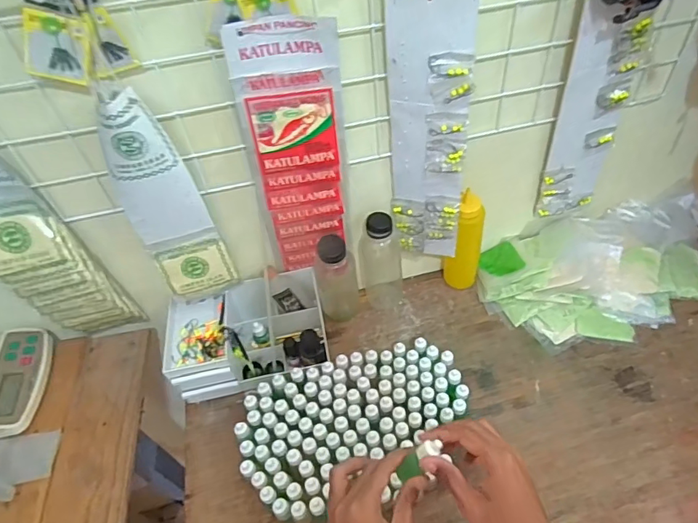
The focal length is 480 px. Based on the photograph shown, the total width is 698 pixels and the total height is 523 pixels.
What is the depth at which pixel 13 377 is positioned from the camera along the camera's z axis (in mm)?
686

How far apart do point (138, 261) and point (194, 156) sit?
0.271 m

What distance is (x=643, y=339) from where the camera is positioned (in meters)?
0.743

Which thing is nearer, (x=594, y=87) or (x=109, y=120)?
(x=109, y=120)

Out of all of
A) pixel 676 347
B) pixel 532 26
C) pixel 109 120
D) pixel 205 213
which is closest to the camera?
pixel 109 120

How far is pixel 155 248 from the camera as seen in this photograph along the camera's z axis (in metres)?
0.658

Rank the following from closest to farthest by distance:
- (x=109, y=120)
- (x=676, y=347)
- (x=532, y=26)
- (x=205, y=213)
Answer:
(x=109, y=120), (x=532, y=26), (x=205, y=213), (x=676, y=347)

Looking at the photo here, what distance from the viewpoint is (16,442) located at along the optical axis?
2.116 ft

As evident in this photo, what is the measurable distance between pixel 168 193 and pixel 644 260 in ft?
2.449

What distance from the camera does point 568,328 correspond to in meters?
0.757

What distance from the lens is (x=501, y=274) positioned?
81.2 centimetres

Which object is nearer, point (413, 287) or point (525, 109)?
point (525, 109)

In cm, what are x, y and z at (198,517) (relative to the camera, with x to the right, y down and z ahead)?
(-19.7, 33.8, 64.5)

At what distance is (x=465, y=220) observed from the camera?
719 mm

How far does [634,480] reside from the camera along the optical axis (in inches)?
24.07

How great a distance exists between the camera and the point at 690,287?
77.1cm

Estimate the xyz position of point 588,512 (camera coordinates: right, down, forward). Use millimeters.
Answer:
(308, 324, 590)

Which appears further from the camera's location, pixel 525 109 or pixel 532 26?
pixel 525 109

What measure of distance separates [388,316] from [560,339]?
0.286m

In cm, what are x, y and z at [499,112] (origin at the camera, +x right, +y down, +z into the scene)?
(21.0, -20.7, 64.7)

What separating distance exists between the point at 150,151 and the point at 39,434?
1.324 feet

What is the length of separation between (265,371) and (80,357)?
0.266 meters

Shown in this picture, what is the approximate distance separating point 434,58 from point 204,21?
0.244m
